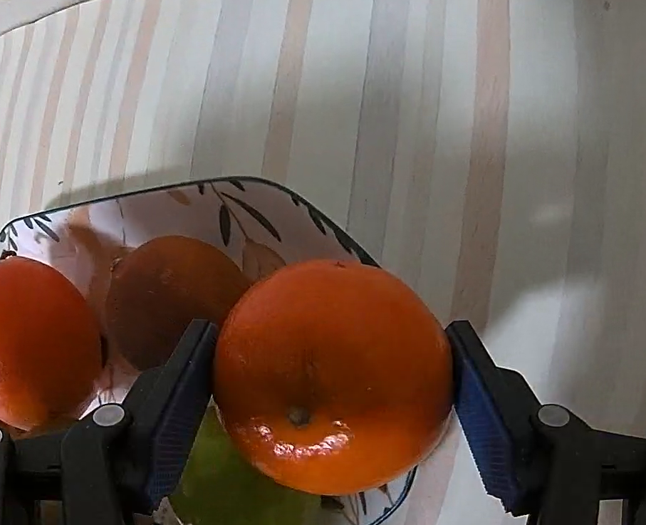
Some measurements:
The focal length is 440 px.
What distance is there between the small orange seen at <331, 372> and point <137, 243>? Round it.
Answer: 13 cm
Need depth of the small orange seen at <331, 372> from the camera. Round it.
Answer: 9 cm
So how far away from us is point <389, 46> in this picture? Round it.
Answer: 16 cm
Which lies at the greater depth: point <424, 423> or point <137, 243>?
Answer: Point <137, 243>
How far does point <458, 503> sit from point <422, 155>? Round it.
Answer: 14 cm
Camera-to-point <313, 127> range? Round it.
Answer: 17 cm
